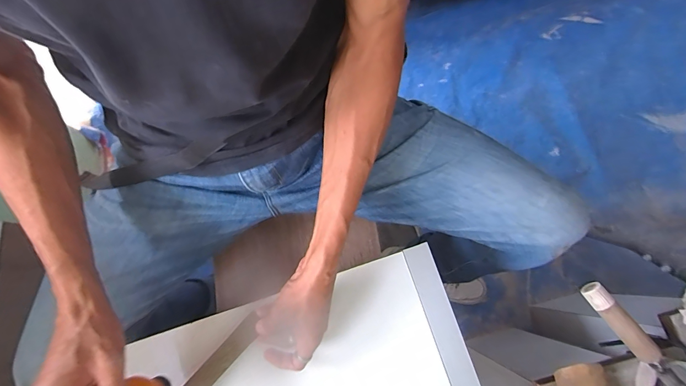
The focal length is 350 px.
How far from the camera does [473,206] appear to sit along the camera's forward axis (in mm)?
466

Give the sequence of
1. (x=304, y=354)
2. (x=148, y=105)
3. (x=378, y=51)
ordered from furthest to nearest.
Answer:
(x=304, y=354) > (x=378, y=51) > (x=148, y=105)

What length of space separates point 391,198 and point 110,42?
1.111ft

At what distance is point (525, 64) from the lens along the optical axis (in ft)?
3.581

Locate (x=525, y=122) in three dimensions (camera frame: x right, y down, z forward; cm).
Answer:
(55.2, -21.2, 105.6)

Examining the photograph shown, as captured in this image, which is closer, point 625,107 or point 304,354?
point 304,354

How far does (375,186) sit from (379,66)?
0.153 m

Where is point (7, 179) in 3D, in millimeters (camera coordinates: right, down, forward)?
(-318, -13, 331)

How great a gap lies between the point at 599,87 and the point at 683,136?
11.76 inches

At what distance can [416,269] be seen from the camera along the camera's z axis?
0.471 metres

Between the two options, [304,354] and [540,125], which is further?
[540,125]

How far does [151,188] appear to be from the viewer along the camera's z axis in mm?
433

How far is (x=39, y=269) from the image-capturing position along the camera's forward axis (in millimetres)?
621

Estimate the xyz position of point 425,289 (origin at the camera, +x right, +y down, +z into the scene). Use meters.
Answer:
(0.110, 0.129, 0.468)

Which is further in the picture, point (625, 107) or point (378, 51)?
point (625, 107)

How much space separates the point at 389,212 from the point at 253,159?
204mm

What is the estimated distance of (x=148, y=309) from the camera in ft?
1.584

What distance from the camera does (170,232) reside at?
1.481ft

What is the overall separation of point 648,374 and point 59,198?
2.396 feet

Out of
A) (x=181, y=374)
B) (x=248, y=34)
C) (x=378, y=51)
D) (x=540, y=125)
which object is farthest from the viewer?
(x=540, y=125)

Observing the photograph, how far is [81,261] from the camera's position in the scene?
354mm

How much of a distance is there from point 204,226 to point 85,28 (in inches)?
11.87

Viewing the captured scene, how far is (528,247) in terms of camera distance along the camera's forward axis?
50.6 cm
